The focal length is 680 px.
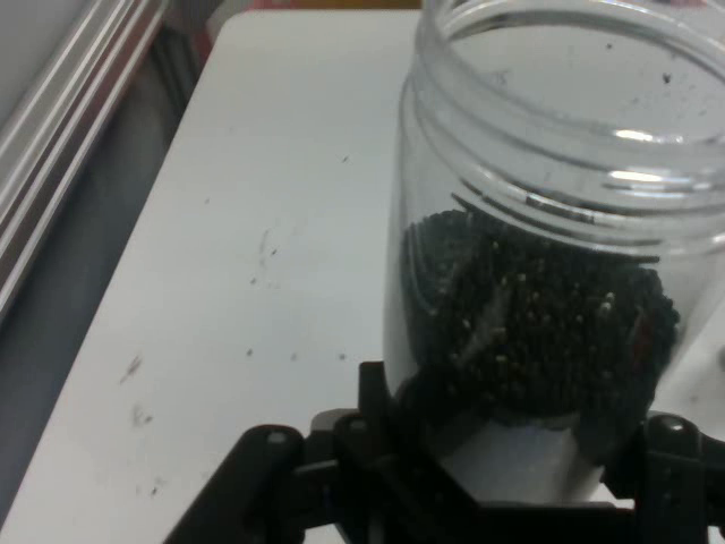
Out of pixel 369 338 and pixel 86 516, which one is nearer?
pixel 86 516

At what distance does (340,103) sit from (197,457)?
0.326 metres

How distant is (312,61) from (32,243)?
1.009 ft

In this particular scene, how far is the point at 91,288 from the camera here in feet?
2.744

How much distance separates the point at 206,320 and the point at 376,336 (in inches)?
4.57

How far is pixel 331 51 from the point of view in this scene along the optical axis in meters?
0.639

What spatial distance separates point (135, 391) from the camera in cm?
43.3

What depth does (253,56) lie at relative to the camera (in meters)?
0.644

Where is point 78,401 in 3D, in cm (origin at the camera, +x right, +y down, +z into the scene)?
(-17.7, 8.1, 43.2)

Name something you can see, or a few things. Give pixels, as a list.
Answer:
- jar (543, 283)

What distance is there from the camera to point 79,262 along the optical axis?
0.805 meters

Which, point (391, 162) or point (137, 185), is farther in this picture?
point (137, 185)

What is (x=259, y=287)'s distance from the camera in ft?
1.556

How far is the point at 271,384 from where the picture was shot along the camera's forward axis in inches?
16.78

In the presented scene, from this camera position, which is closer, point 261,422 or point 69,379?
point 261,422

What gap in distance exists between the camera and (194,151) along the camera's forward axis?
22.37 inches

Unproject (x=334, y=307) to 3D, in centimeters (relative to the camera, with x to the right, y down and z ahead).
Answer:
(-1.9, 2.4, 45.8)

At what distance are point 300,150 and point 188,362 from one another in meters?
0.206
